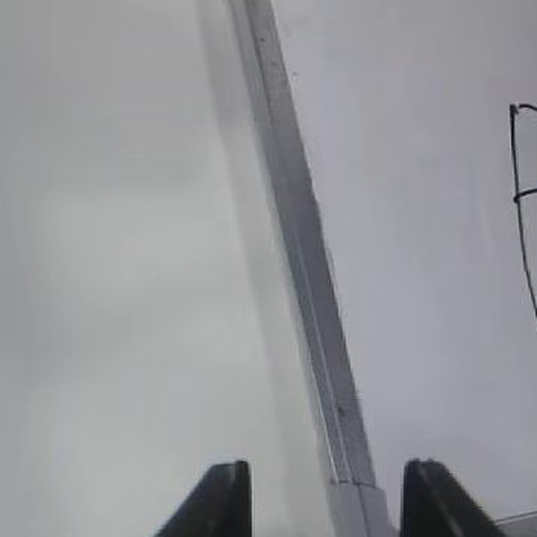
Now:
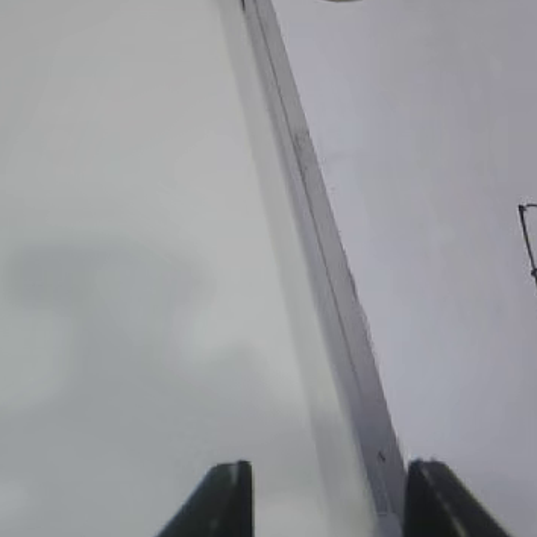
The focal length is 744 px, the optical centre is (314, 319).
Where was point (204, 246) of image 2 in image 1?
[143, 145]
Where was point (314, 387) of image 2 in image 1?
[273, 333]
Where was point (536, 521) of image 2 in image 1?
[487, 482]
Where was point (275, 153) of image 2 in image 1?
[225, 11]
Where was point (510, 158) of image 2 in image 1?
[507, 37]
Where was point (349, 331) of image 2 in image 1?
[312, 267]
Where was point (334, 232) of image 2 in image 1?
[297, 135]
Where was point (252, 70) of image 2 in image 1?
out of view
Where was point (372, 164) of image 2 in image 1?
[344, 36]
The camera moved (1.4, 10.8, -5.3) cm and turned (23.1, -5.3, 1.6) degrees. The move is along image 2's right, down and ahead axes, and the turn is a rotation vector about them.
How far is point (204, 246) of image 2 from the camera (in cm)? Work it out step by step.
Same point in image 1: (143, 145)
Lens distortion: small
Corrected for the turn = (143, 145) rotated by (-23.1, 5.3, -1.6) degrees = (216, 454)
Disparity in y = 454 - 246 = 208 px
Pixels from centre = 454 - 319 = 135 px
Depth = (focal length · move down - pixels from centre · move ahead) / disparity = (744 · 10.8 - 135 · (-5.3)) / 208 = (8035.2 - (-715.5)) / 208 = 8750.7 / 208 = 42.1 cm
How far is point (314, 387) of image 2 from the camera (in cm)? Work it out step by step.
Same point in image 1: (273, 333)
Lens distortion: small
Corrected for the turn = (273, 333) rotated by (-23.1, 5.3, -1.6) degrees = (347, 653)
Disparity in y = 653 - 387 = 266 px
Pixels from centre = 653 - 319 = 334 px
Depth = (focal length · move down - pixels from centre · move ahead) / disparity = (744 · 10.8 - 334 · (-5.3)) / 266 = (8035.2 - (-1770.2)) / 266 = 9805.4 / 266 = 36.9 cm
